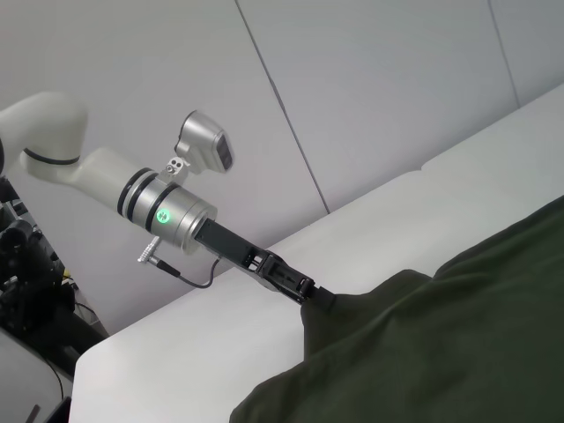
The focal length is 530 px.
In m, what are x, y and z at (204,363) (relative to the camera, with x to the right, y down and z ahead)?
(-0.095, 0.172, 0.614)

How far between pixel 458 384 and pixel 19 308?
1.28 m

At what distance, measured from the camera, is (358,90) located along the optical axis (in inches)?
33.75

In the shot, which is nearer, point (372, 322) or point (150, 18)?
point (372, 322)

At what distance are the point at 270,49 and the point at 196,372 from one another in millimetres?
475

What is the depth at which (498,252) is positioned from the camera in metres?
0.54

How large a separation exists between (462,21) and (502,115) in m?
0.18

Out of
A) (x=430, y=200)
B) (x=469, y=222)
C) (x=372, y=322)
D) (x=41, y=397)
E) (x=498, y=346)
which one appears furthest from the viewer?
(x=41, y=397)

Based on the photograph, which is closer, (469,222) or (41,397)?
(469,222)

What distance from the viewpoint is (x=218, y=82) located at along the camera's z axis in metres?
0.79

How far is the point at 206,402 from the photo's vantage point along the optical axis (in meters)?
0.54

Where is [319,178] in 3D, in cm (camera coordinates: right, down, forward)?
(5.3, -5.8, 87.6)

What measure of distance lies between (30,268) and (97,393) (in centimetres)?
86.9

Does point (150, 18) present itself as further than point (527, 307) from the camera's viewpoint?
Yes

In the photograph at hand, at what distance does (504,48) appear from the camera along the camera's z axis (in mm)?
909

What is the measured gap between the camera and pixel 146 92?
2.502 feet

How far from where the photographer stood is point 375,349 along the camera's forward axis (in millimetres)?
488

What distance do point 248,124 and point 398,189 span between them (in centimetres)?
25.4

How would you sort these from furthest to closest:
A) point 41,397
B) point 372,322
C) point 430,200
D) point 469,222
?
point 41,397
point 430,200
point 469,222
point 372,322

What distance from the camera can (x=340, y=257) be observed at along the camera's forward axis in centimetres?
70.6

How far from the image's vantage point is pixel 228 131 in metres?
0.81

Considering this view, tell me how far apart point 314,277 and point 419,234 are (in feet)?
0.47

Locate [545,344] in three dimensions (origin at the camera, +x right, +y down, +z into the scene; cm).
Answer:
(19.7, 9.9, 41.1)
